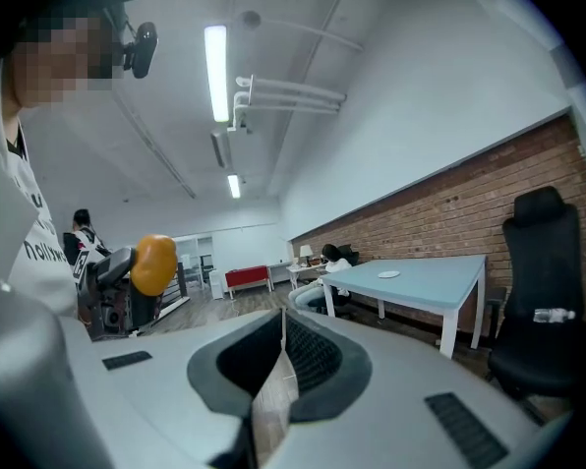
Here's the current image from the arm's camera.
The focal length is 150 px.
### does the plate near [387, 274] exceed 0.67 m in distance from the camera
yes

### Next: the fruit near [152, 263] or pixel [207, 121], which is closer to the camera?
the fruit near [152, 263]

### What's the distance to pixel [281, 200] from the camera position? (in meters) No need to be exact.
about 5.1 m

### From where the camera is, is pixel [248, 176] the more distant one compared to pixel [267, 193]?
no

### In this picture, how far from the camera is pixel [175, 321]? (in meters) No need to be exact.
about 2.3 m

